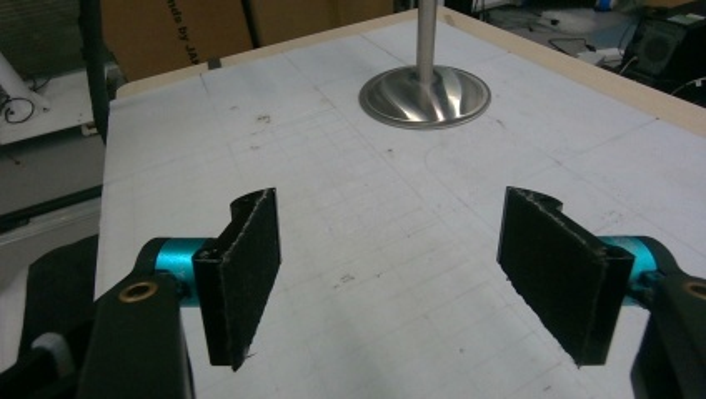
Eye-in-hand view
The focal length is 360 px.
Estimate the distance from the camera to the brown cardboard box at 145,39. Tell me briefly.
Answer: The brown cardboard box at 145,39 sits about 157.3 cm away.
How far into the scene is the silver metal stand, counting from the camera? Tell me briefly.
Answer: Looks like 39.2 cm.
